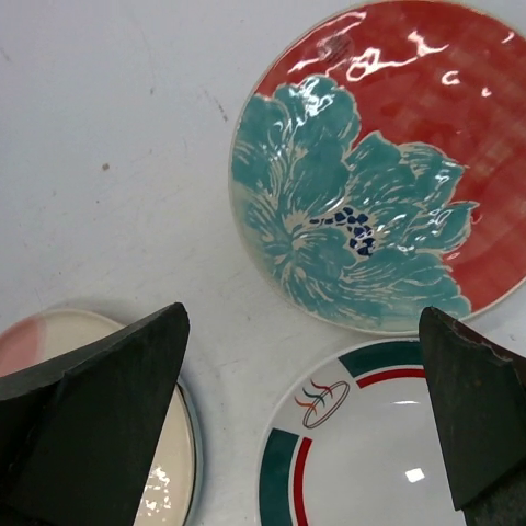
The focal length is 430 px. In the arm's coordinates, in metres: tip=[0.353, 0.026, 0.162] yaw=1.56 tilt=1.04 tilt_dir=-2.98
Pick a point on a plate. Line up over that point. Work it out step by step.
Plate: at (403, 156)
Going straight down, the gripper lands at: (365, 320)
Offset right in the picture ≈ 0.024 m
Offset up in the picture ≈ 0.106 m
Picture right, in the arm's axes = (cos(yaw), sin(yaw)) = (cos(1.56), sin(1.56)) = (0.011, 1.000)
Picture up, in the arm's axes = (-sin(yaw), cos(yaw)) = (-1.000, 0.011)
Move = offset right × picture right + offset up × picture up = 0.024 × (0.011, 1.000) + 0.106 × (-1.000, 0.011) = (-0.106, 0.025) m
New position = tip + move = (0.353, 0.026) + (-0.106, 0.025) = (0.247, 0.051) m
Length of the move = √((-0.106)² + 0.025²) = 0.109 m
Lined up already (within 0.02 m)? 0.109 ≥ 0.02, so no
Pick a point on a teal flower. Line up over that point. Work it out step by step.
Teal flower: at (350, 224)
Going straight down, the gripper lands at: (365, 320)
Offset right in the picture ≈ -0.013 m
Offset up in the picture ≈ 0.064 m
Picture right, in the arm's axes = (cos(yaw), sin(yaw)) = (cos(1.56), sin(1.56)) = (0.011, 1.000)
Picture up, in the arm's axes = (-sin(yaw), cos(yaw)) = (-1.000, 0.011)
Move = offset right × picture right + offset up × picture up = -0.013 × (0.011, 1.000) + 0.064 × (-1.000, 0.011) = (-0.064, -0.012) m
New position = tip + move = (0.353, 0.026) + (-0.064, -0.012) = (0.289, 0.014) m
Length of the move = √((-0.064)² + (-0.012)²) = 0.065 m
Lined up already (within 0.02 m)? 0.065 ≥ 0.02, so no
